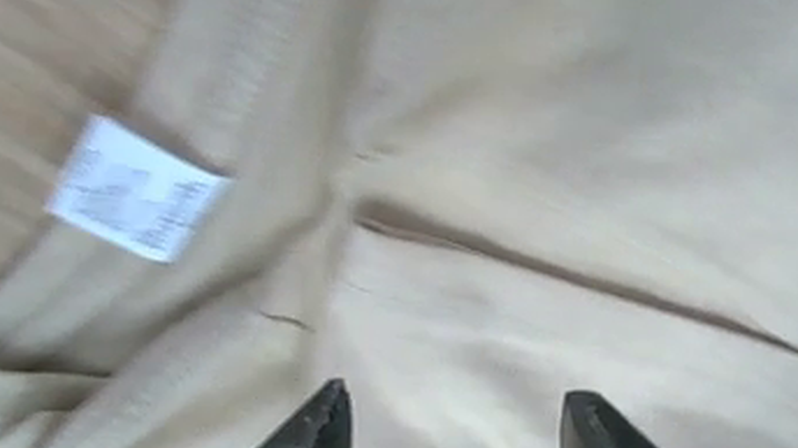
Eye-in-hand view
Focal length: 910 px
The white tag width?
1.2 inches
What depth does the camera see the cloth at?
8.0 inches
